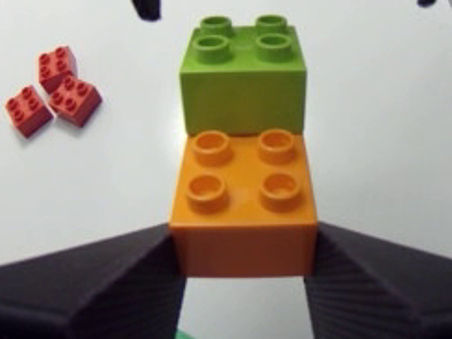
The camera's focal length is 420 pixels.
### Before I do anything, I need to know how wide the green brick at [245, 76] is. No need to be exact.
31mm

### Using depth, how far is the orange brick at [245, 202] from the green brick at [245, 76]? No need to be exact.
31mm

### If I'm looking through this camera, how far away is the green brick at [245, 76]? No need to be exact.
103mm

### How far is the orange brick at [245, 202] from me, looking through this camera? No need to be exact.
92mm

